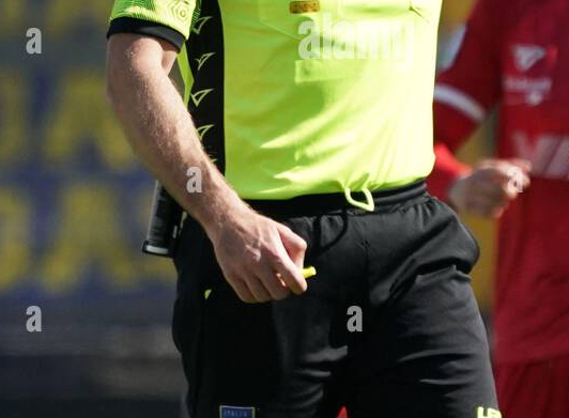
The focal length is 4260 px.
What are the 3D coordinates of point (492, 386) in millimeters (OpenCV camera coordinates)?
(374, 319, 7659)

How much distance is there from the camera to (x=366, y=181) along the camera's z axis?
296 inches

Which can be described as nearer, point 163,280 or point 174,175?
point 174,175

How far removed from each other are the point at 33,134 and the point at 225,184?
39.9ft

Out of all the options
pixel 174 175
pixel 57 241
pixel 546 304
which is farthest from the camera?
pixel 57 241

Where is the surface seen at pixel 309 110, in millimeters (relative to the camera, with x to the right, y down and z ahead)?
(44, -171, 7424)

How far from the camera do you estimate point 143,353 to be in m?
18.9

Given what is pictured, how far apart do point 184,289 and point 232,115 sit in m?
0.35

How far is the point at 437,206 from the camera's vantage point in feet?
25.5

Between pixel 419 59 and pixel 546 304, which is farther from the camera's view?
pixel 546 304

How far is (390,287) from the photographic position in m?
7.51

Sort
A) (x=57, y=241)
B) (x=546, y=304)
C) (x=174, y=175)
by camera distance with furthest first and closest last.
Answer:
(x=57, y=241)
(x=546, y=304)
(x=174, y=175)

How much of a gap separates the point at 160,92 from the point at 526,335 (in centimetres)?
273

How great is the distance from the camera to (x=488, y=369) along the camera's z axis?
7.65 metres

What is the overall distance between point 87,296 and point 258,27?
37.9 ft

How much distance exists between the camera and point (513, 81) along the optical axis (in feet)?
32.5

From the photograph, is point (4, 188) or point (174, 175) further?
point (4, 188)

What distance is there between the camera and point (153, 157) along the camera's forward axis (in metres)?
6.99

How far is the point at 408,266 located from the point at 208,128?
0.43 metres

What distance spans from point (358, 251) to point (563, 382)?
213 centimetres

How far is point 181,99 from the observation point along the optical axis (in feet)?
23.7

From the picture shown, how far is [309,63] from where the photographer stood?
24.2 feet

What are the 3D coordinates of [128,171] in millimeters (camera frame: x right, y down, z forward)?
(-694, -167, 19033)
